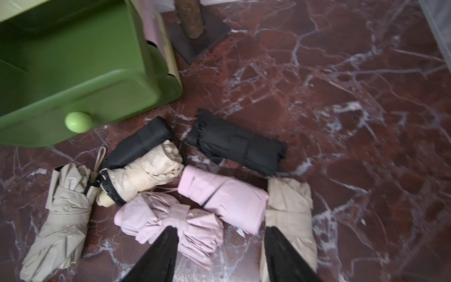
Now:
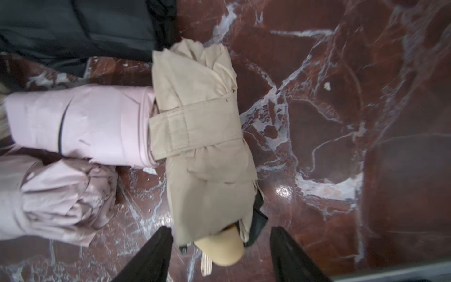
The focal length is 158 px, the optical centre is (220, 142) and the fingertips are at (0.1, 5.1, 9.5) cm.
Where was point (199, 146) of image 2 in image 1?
[292, 235]
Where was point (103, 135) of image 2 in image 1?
[236, 207]
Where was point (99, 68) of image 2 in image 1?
[228, 164]
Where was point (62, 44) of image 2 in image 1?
[225, 154]
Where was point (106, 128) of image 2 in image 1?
[239, 205]
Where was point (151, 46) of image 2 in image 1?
[272, 173]
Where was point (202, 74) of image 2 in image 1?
[299, 199]
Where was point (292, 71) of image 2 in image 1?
[340, 204]
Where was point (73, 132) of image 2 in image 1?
[219, 199]
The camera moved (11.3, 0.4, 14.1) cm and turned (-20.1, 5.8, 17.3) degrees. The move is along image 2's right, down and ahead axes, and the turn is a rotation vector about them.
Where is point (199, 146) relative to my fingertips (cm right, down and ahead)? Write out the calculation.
Same point in image 1: (292, 235)
Lens distortion: small
Corrected for the turn = (292, 235) rotated by (20.1, -5.8, -17.3) degrees = (280, 151)
Shift in x = 280 - 199 = 81 px
Pixels from centre = 280 - 220 = 60 px
Depth = (focal length × move right - pixels from centre × move ahead) / shift = (158 × 11.3 - 60 × 14.1) / 81 = (1785.4 - 846) / 81 = 939.4 / 81 = 11.6 cm
Right of the camera = (x - centre x) × depth / focal length = (199 - 220) × 11.6 / 158 = -1.5 cm
Down from the camera = (y - centre y) × depth / focal length = (146 - 142) × 11.6 / 158 = 0.3 cm
Offset = (right, down, depth) - fingertips = (-1.5, 0.3, 11.6) - (0.1, 5.1, 9.5) = (-1.6, -4.8, 2.1) cm
Would the fingertips close on that exact spot? no
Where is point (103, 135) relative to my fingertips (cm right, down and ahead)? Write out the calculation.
Same point in image 1: (236, 207)
Lens distortion: small
Corrected for the turn = (236, 207) rotated by (20.1, -5.8, -17.3) degrees = (229, 144)
Shift in x = 229 - 103 = 126 px
Pixels from centre = 229 - 220 = 9 px
Depth = (focal length × move right - pixels from centre × move ahead) / shift = (158 × 11.3 - 9 × 14.1) / 126 = (1785.4 - 126.9) / 126 = 1658.5 / 126 = 13.2 cm
Right of the camera = (x - centre x) × depth / focal length = (103 - 220) × 13.2 / 158 = -9.8 cm
Down from the camera = (y - centre y) × depth / focal length = (135 - 142) × 13.2 / 158 = -0.6 cm
Offset = (right, down, depth) - fingertips = (-9.8, -0.6, 13.2) - (0.1, 5.1, 9.5) = (-9.9, -5.7, 3.7) cm
Would the fingertips close on that exact spot? no
